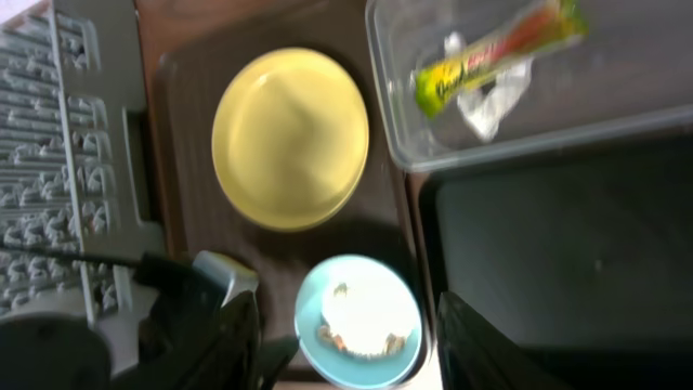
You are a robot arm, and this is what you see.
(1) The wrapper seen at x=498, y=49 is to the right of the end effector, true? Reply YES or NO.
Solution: YES
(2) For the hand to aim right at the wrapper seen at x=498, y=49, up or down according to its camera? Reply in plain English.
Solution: In this camera frame, the fingers aim at the wrapper seen at x=498, y=49 once they move up.
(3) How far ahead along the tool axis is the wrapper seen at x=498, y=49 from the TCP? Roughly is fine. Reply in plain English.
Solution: To be level with the wrapper seen at x=498, y=49, the gripper must still advance 8 in.
